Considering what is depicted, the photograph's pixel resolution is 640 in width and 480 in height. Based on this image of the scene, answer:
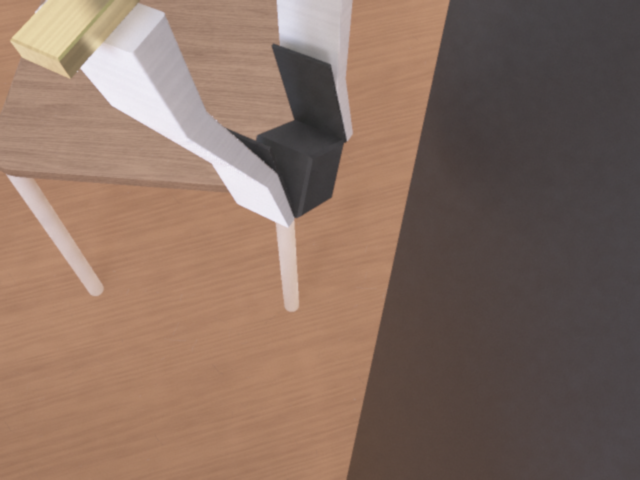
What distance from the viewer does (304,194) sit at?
25.3 cm

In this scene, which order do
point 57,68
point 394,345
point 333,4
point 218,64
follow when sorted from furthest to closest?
point 218,64, point 394,345, point 333,4, point 57,68

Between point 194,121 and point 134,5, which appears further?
point 194,121

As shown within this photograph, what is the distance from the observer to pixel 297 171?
25.0 cm

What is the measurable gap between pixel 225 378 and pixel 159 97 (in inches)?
47.15

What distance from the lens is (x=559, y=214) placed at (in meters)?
0.17

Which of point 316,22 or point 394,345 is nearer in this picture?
point 316,22

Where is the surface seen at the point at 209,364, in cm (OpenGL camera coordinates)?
(-20.3, -22.9, -132.9)

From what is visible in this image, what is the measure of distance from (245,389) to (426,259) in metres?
1.07

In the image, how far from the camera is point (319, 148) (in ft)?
0.83

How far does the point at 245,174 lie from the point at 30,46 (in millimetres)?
79

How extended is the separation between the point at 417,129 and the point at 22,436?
0.99 metres

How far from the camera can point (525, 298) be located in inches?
7.72

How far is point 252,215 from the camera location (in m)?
1.48

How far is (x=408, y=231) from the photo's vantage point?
0.30m

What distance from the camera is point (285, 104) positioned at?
40.59 inches

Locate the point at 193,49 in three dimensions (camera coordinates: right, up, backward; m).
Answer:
(-0.189, 0.284, -1.078)
